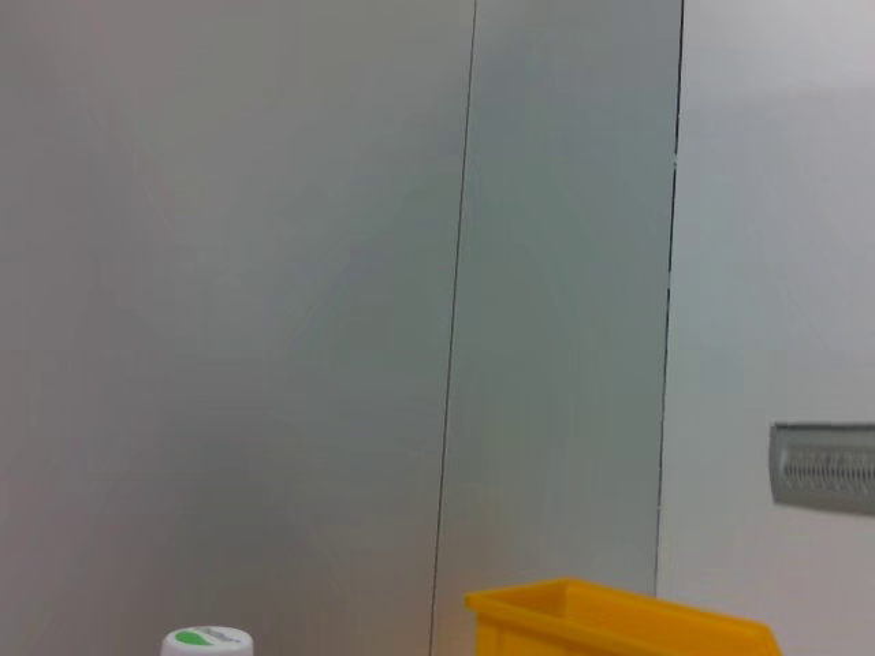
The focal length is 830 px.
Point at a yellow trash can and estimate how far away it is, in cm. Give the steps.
Position in the image: (615, 619)
Opposite edges: (475, 617), (733, 617)
Size in the image = 733 - 475 = 258 px
Physical size ≈ 19.7 cm
Distance = focal length * physical size / size in the image = 830 * 19.7 / 258 = 63.4 cm
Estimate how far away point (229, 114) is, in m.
0.555
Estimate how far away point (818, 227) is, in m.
0.933
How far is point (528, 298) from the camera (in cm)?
80.5
